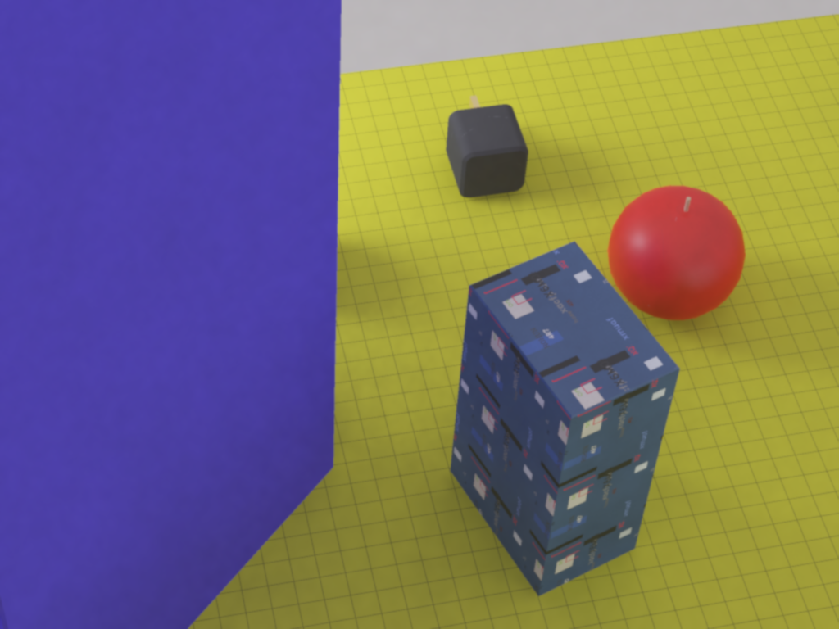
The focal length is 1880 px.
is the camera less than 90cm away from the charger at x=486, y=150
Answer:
No
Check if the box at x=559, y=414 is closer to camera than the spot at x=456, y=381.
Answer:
Yes
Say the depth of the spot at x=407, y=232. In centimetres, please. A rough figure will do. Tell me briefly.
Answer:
It's about 117cm away.
